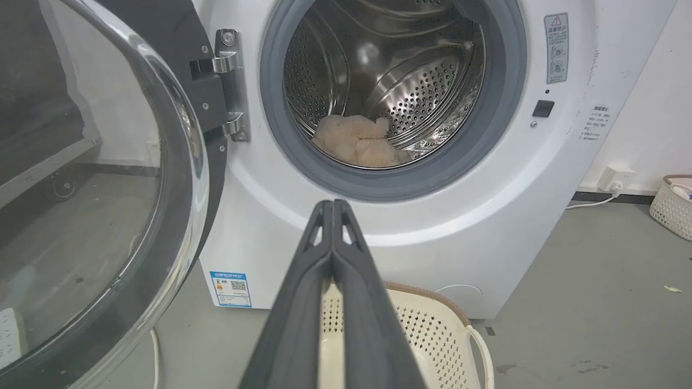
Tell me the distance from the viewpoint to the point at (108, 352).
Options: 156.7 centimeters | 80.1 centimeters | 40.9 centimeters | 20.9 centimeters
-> 20.9 centimeters
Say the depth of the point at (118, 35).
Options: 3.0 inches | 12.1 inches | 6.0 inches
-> 6.0 inches
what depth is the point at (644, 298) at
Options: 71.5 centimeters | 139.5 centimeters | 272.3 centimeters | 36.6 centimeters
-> 71.5 centimeters
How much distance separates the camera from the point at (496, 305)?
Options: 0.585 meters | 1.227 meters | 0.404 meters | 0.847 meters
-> 0.585 meters
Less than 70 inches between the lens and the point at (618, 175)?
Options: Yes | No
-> Yes
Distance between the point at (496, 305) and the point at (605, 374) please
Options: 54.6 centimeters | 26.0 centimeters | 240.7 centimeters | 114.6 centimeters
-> 26.0 centimeters
